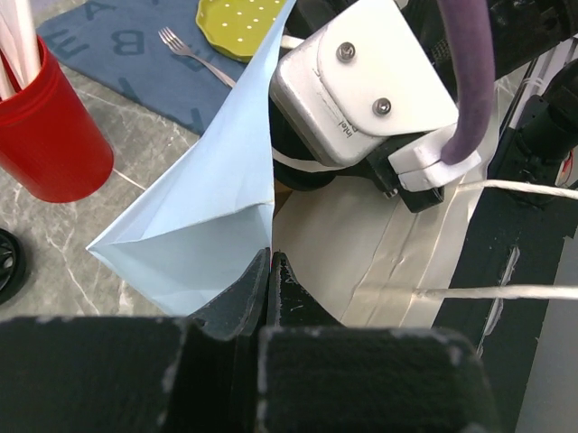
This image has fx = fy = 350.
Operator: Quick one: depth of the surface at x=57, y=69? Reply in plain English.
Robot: The camera is separated from the surface at x=57, y=69 by 12.8 in.
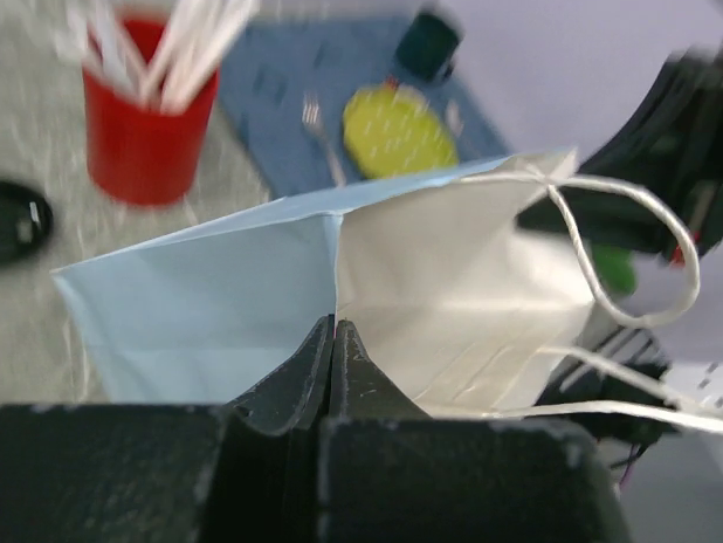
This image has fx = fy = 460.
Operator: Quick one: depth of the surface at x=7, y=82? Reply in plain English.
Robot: The camera is separated from the surface at x=7, y=82 by 18.3 in.
